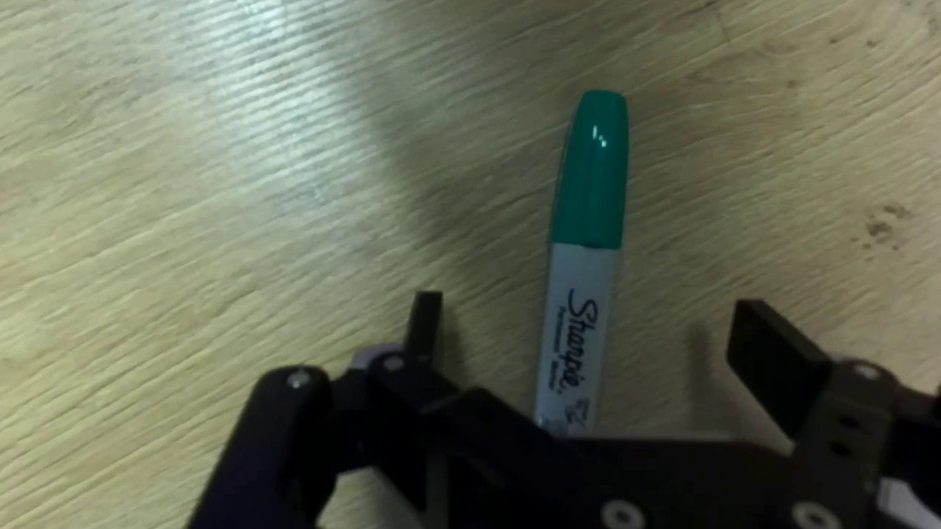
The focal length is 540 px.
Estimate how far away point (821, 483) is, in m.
0.075
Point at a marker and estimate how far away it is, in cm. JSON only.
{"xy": [592, 173], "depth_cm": 18.5}
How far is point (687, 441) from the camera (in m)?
0.096
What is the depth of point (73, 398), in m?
0.184
